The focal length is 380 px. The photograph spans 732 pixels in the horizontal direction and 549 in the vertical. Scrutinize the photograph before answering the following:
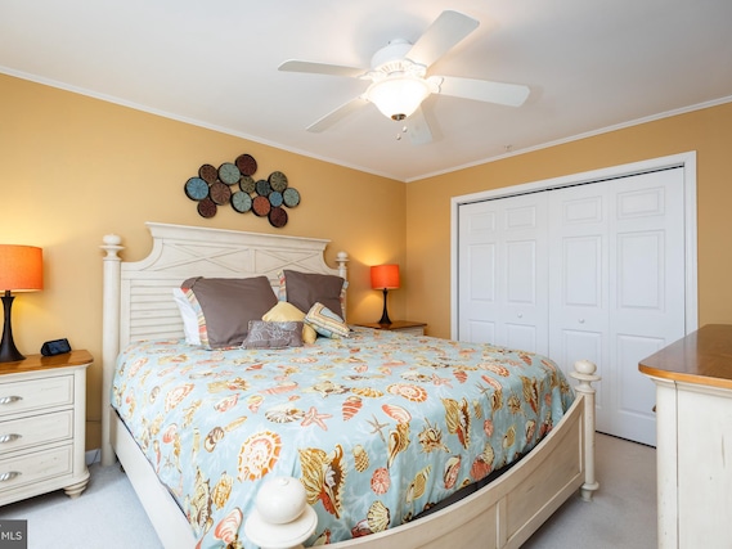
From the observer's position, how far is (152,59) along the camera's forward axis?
6.78 ft

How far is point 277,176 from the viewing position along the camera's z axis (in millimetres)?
3322

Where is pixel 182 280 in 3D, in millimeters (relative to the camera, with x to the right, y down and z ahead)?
(-1338, 46, 2714)

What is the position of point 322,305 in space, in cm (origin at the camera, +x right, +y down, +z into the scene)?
(-33, 23, 281)

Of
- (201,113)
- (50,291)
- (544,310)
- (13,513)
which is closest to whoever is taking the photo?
(13,513)

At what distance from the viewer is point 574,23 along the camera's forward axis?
72.2 inches

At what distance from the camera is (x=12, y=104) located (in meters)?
2.16

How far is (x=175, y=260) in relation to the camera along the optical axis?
269 centimetres

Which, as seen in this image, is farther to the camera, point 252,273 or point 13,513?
point 252,273

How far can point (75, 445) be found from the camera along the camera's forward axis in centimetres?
196

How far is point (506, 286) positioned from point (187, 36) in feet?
10.5

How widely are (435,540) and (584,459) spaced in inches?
52.6

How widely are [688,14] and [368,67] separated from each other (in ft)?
4.86

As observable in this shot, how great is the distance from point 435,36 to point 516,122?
1760 mm

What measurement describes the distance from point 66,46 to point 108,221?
40.3 inches

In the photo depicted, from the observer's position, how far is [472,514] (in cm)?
128

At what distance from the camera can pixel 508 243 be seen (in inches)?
146

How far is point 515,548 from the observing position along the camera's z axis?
151 centimetres

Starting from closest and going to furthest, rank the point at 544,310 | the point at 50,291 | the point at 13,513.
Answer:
the point at 13,513, the point at 50,291, the point at 544,310

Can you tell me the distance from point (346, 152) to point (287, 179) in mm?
623

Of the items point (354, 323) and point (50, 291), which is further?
point (354, 323)

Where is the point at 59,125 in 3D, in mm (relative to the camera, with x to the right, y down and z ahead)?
(-1921, -936, 2311)

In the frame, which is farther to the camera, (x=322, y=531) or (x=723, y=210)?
(x=723, y=210)
